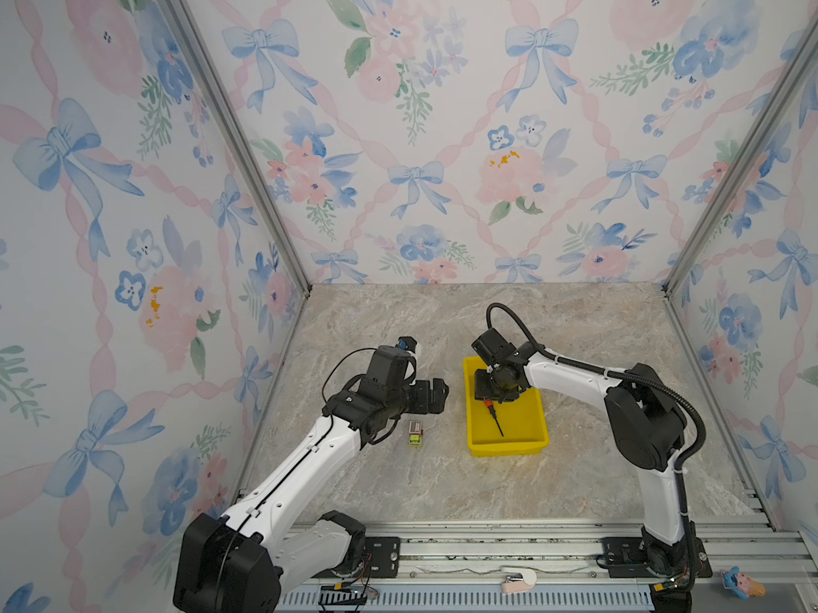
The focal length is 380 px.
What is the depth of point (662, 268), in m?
1.209
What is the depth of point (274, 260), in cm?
109.5
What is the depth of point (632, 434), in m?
0.526
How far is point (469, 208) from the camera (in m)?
1.050
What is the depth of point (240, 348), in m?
0.918
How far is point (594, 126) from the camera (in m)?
0.883
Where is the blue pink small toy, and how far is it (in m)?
(733, 579), 0.704 m
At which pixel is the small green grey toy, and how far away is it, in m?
(416, 430), 0.889 m
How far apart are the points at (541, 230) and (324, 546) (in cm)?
91.4
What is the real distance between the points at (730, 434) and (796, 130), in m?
0.703
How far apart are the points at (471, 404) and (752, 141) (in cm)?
87.9
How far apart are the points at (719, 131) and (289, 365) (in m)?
1.216
